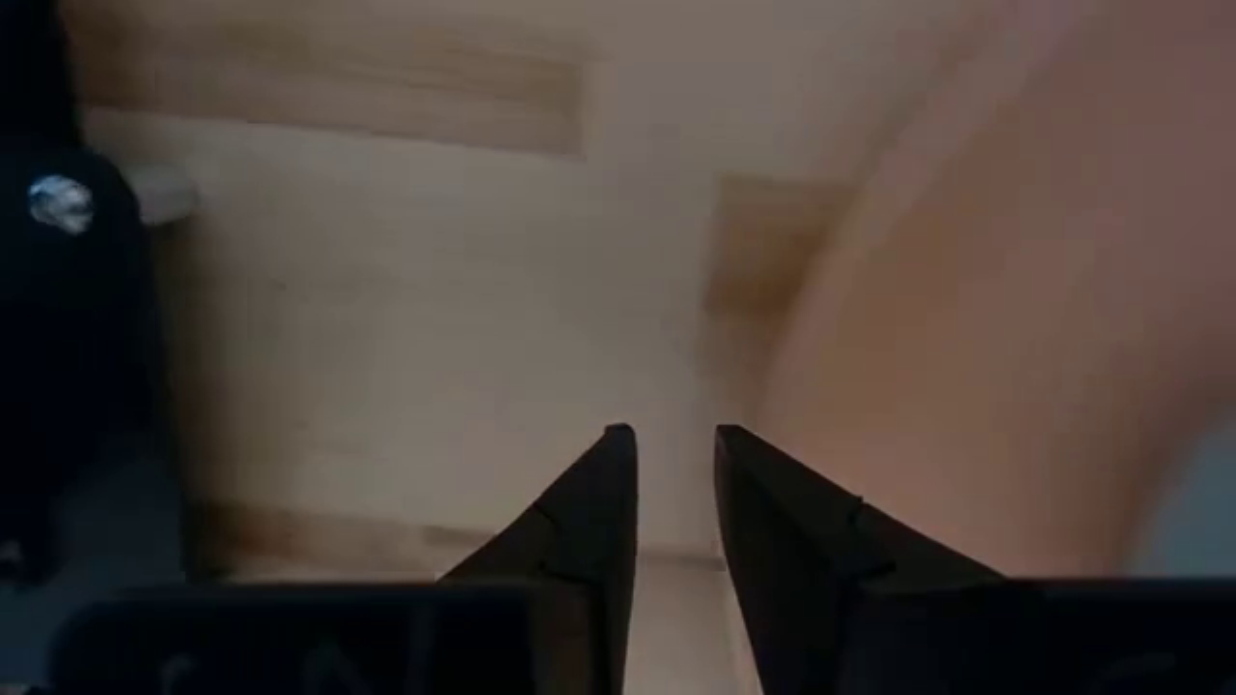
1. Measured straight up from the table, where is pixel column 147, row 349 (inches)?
Its height is 0.7 in.
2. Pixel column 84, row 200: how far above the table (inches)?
It's 0.8 in up.
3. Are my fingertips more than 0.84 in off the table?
yes
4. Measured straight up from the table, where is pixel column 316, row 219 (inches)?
It's 0.0 in up.
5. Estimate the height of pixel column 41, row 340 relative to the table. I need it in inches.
Its height is 0.9 in.
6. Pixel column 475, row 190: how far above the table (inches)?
Its height is 0.0 in.
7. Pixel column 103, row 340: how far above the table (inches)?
Its height is 0.8 in.
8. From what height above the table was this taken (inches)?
It's 5.3 in up.
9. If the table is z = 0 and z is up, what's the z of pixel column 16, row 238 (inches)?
Its height is 0.9 in.
